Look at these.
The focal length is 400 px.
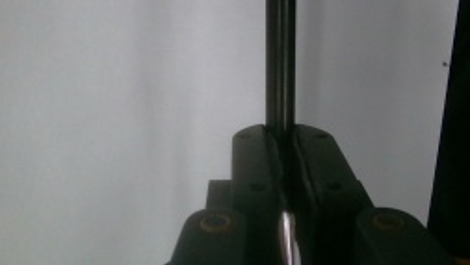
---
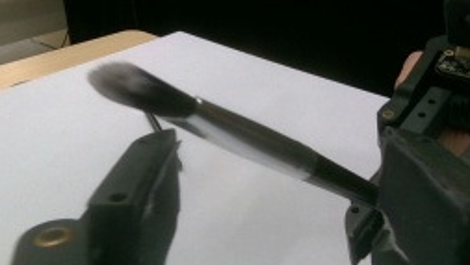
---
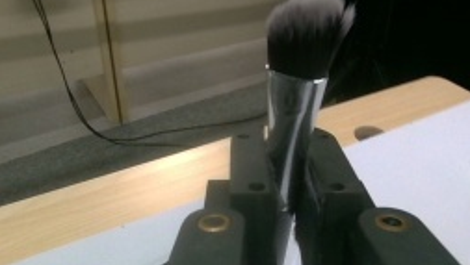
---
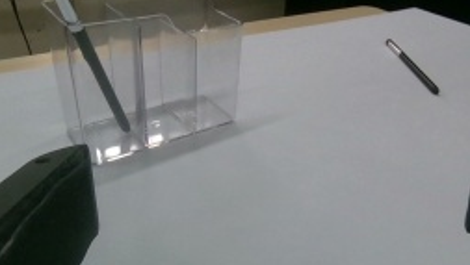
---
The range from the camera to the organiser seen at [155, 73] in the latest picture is 27cm.
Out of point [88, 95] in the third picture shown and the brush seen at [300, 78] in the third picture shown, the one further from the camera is point [88, 95] in the third picture shown.
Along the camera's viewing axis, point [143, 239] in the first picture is 17cm out.
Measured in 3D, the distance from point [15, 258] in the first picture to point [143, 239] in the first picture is 5cm.
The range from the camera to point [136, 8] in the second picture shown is 147cm.
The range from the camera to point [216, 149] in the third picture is 51cm.
